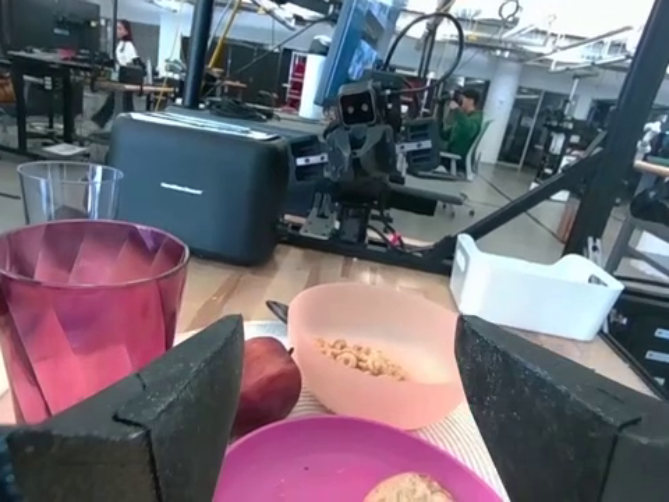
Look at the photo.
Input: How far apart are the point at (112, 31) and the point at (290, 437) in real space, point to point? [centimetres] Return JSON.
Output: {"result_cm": 526}
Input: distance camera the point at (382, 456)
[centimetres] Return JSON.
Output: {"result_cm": 32}
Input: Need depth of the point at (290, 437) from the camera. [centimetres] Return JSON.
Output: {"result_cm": 31}
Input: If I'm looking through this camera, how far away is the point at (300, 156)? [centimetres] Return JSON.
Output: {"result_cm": 59}
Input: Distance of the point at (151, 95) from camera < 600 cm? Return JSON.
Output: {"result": true}
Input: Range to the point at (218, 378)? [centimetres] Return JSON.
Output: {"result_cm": 8}
